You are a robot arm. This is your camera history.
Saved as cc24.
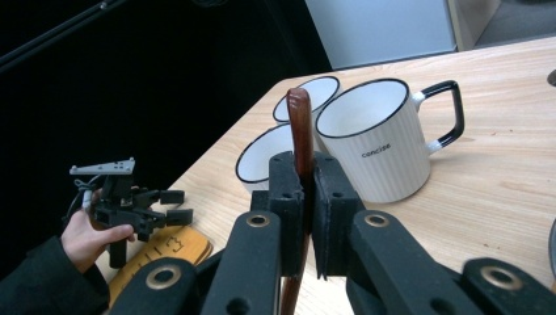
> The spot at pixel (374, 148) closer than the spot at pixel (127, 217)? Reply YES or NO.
YES
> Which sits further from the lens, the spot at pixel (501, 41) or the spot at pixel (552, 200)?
the spot at pixel (501, 41)
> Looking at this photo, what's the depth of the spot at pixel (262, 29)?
157.4 cm
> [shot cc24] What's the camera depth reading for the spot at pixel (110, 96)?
117.7 cm
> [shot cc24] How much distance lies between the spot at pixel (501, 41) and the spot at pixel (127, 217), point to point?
171.8 cm
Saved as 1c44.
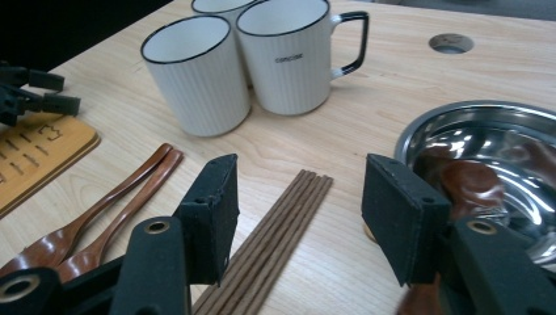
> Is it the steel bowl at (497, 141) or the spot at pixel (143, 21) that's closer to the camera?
the steel bowl at (497, 141)
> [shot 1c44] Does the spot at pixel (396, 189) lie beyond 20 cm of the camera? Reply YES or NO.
NO
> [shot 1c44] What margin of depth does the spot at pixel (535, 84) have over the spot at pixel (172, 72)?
4.1 cm
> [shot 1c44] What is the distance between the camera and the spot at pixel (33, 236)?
26.1 cm
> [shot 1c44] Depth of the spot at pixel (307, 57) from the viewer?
25.5 cm
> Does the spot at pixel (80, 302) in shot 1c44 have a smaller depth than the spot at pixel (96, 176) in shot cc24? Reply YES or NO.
YES
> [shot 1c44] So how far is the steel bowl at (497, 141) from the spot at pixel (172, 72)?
26.4 cm
